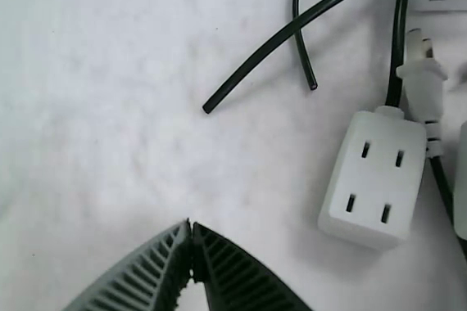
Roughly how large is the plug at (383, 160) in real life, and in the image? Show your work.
Real size ~ 4.9 cm
Endpoints: (358, 243), (399, 109)
Size in pixels = sqrt((399 - 358)**2 + (243 - 109)**2) = 140 px
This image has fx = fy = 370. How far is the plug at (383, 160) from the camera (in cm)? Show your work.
Distance from the camera = focal length * real size / size in pixels = 370 * 4.9 / 140 = 13.0 cm
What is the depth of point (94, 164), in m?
0.15
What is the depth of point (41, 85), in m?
0.17
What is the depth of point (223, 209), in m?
0.14
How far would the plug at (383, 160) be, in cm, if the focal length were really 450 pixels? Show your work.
Distance from the camera = focal length * real size / size in pixels = 450 * 4.9 / 140 = 15.8 cm
